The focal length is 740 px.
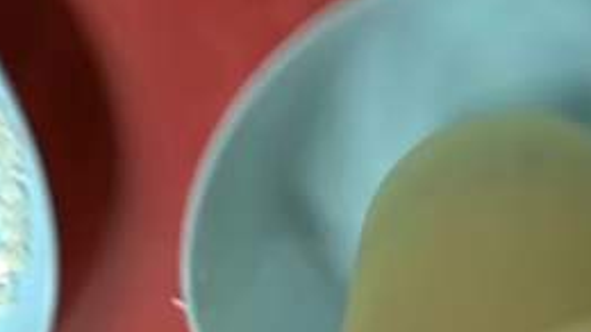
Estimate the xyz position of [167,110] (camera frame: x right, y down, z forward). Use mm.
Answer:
(-28, -12, 165)

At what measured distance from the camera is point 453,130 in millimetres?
149

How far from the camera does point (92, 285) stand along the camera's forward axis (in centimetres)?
18.4

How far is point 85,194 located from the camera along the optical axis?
0.174 meters

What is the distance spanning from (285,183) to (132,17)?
4.7 cm

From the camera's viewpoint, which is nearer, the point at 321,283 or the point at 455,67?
the point at 455,67

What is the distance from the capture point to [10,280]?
0.580 feet

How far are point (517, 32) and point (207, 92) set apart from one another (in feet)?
0.217

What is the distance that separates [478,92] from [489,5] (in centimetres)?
1.8

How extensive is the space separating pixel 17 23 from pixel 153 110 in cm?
3.3

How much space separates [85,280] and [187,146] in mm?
45

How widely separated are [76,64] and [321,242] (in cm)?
6.7

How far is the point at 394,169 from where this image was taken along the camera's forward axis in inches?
6.10

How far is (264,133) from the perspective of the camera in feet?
0.482

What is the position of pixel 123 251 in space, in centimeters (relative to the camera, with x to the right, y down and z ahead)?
(-4.1, 2.1, 18.0)

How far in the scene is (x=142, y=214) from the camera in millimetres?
176

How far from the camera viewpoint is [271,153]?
0.150 metres

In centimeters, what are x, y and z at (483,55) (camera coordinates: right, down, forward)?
(3.7, -2.1, 14.4)

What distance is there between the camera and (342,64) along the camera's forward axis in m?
0.149
